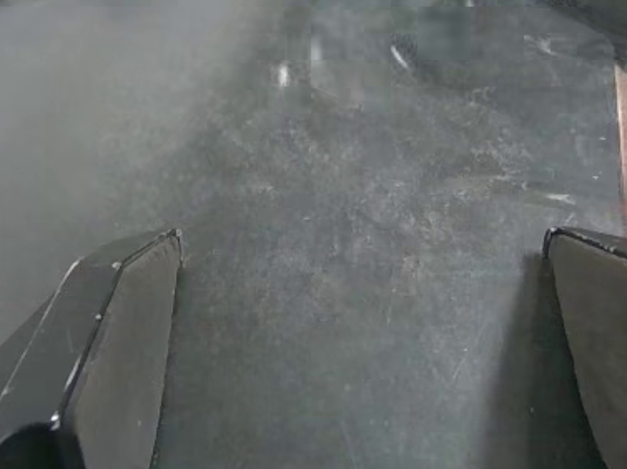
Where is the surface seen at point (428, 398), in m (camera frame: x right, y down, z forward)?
(0.018, 0.025, 0.101)

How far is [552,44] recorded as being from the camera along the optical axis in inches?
5.61

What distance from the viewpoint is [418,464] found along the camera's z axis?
96 mm

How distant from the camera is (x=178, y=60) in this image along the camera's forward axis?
14.7cm

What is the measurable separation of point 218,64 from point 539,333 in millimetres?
89

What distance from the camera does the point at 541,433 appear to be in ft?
0.317

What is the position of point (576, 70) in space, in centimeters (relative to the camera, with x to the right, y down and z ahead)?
(5.6, -3.5, 13.7)

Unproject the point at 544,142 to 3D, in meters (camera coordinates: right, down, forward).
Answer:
(0.046, -0.018, 0.128)

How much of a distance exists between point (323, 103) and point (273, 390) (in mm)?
63

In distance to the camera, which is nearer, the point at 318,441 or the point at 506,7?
the point at 318,441

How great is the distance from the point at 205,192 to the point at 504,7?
0.084 m

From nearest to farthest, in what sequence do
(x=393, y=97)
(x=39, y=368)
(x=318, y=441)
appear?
(x=39, y=368), (x=318, y=441), (x=393, y=97)

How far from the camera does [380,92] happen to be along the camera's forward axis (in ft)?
0.453

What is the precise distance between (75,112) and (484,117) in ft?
0.283

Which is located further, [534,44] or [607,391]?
[534,44]

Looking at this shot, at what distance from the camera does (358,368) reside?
0.343 feet

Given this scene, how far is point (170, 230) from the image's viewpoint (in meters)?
0.113

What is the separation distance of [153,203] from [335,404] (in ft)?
0.169

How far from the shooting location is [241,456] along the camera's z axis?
3.84 inches

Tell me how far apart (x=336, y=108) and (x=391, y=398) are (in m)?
0.062

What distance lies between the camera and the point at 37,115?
0.454 ft

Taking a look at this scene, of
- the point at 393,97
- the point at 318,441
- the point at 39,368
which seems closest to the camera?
the point at 39,368
